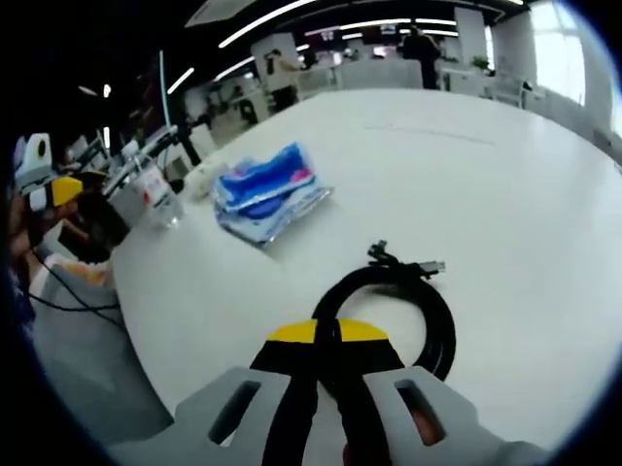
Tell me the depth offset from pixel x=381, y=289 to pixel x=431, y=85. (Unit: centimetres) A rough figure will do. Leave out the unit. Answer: 180
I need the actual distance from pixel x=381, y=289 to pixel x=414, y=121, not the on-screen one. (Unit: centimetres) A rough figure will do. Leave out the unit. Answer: 41
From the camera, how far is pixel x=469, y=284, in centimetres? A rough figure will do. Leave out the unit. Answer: 13
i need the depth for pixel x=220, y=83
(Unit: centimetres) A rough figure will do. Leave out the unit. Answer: 342
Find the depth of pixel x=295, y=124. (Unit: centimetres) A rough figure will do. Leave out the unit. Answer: 54
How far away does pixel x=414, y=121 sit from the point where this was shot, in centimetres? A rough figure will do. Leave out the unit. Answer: 39
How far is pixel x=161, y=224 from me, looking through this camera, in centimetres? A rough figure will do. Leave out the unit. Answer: 33
